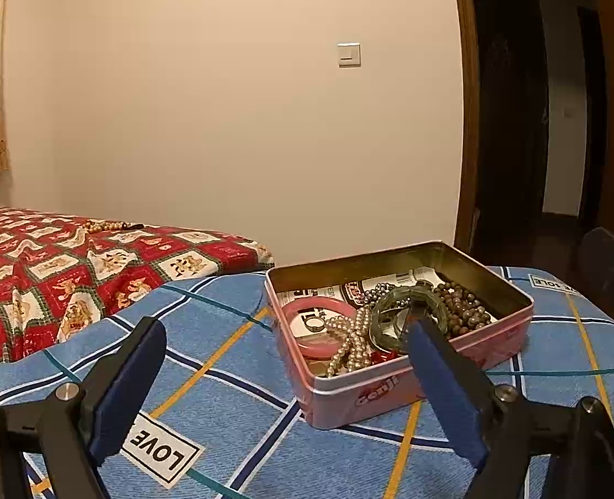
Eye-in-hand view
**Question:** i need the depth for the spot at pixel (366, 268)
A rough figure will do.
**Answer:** About 1 foot from the camera.

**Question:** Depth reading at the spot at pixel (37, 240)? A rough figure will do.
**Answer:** The spot at pixel (37, 240) sits about 2 feet away.

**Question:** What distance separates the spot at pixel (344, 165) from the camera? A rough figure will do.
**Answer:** Maybe 4 feet.

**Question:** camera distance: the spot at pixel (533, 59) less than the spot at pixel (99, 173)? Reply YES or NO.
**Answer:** NO

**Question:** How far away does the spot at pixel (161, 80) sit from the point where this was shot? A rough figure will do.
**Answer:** Estimated at 4 feet.

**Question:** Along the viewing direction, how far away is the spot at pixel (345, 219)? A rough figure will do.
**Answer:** Approximately 4 feet.

